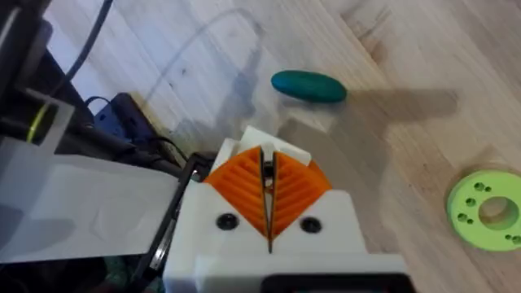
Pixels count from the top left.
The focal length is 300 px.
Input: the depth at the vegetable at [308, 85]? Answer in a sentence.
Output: The vegetable at [308, 85] appears at a camera distance of 34.4 cm.
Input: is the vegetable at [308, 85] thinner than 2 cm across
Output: No
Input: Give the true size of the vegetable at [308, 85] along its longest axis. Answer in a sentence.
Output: At its longest, the vegetable at [308, 85] measures roughly 9.0 cm.
